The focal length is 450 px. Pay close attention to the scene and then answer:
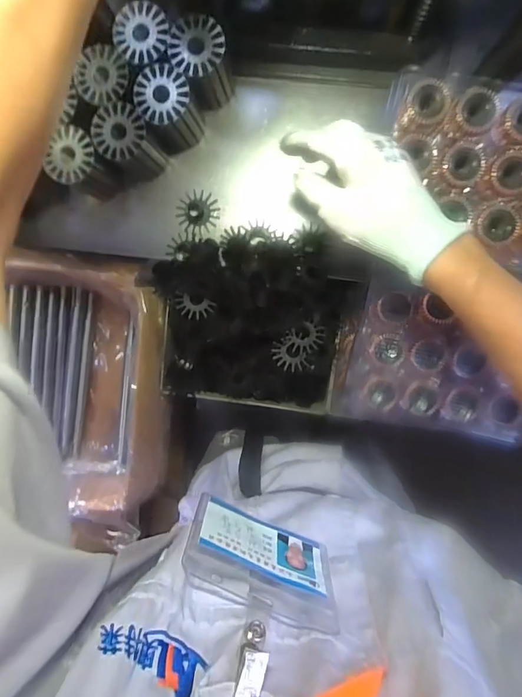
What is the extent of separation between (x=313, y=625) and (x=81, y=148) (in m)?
0.441

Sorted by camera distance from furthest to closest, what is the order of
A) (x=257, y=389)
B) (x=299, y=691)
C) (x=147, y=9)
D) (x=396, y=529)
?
1. (x=257, y=389)
2. (x=147, y=9)
3. (x=396, y=529)
4. (x=299, y=691)

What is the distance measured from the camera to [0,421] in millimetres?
184

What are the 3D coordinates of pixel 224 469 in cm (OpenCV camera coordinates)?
(-4.5, 15.0, 56.0)

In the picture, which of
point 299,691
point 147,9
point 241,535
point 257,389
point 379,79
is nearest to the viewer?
point 299,691

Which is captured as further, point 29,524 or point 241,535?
point 241,535

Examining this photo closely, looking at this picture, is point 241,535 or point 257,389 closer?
point 241,535

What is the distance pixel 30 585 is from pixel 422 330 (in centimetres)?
41.8

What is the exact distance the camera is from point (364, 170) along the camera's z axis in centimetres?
33.3

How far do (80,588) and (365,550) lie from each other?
203mm

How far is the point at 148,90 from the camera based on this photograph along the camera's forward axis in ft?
1.406

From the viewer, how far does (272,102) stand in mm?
496

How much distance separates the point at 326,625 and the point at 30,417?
20.0cm

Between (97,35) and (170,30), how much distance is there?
69 millimetres

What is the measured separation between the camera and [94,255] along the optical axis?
1.742 ft

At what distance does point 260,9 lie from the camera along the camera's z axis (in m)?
0.460

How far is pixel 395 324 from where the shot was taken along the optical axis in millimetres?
476

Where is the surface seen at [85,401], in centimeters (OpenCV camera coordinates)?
(-25.7, 7.7, 66.3)

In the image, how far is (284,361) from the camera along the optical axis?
0.531 metres

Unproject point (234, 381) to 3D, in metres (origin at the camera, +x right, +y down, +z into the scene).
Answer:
(-0.032, 0.041, 0.555)

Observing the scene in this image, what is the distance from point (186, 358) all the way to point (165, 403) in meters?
0.066

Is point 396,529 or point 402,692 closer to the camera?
point 402,692

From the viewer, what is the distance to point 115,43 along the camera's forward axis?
1.405 ft
